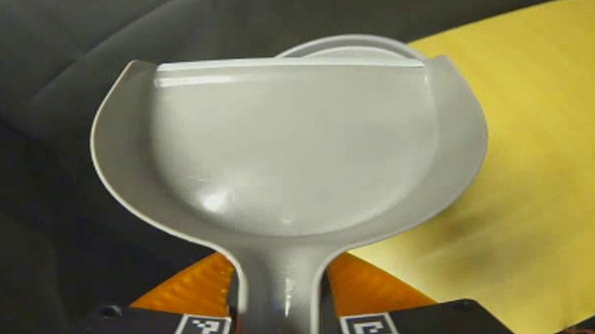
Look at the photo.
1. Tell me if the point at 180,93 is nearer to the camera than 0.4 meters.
yes
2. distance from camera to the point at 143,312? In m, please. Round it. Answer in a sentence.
That's 0.07 meters.
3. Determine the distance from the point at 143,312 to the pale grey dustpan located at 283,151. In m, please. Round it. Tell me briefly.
Straight line: 0.12 meters.
